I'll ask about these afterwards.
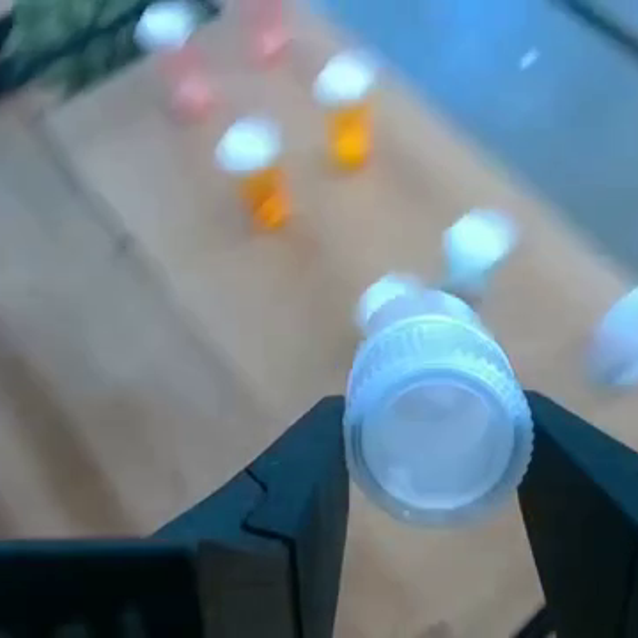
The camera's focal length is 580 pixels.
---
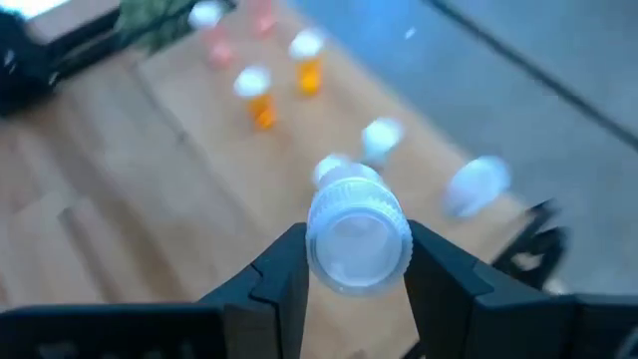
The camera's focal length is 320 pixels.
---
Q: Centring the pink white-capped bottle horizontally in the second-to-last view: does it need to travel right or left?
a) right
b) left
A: a
